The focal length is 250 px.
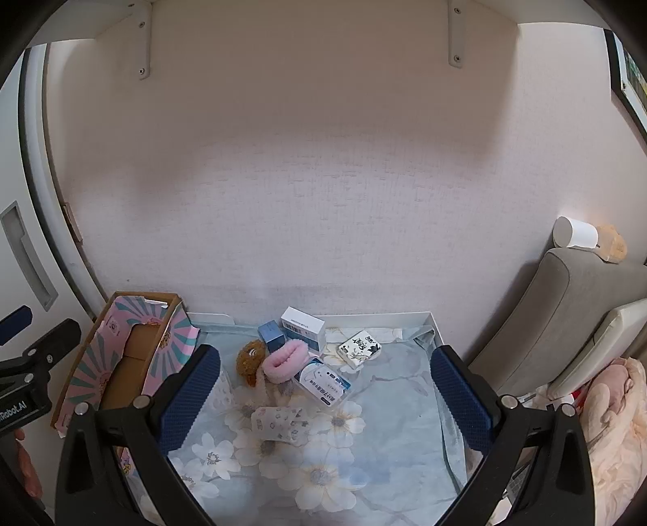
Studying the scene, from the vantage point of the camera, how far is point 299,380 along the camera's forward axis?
1.110 ft

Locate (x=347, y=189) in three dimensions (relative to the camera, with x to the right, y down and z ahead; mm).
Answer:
(29, -89, 294)

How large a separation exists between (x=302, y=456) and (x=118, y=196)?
489 millimetres

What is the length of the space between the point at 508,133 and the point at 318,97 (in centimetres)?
25.1

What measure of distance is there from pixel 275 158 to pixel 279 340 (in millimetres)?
279

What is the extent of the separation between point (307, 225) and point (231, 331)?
23.7 centimetres

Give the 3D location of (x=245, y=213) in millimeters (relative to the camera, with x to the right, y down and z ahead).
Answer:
(-102, -65, 315)

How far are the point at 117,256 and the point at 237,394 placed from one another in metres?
0.352

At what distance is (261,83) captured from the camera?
0.219 metres

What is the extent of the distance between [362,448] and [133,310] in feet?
1.552

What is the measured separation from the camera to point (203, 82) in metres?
0.216

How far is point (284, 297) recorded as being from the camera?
396mm

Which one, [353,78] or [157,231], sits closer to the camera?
[353,78]

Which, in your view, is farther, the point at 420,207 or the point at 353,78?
the point at 420,207

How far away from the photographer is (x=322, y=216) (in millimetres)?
314

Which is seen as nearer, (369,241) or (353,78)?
(353,78)

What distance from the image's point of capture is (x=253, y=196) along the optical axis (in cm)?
30.0

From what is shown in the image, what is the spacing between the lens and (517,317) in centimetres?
38.4

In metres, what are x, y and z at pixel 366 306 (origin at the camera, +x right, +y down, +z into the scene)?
(0.071, 0.071, 0.402)

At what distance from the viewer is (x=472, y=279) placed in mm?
378

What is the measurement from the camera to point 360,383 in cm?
34.6
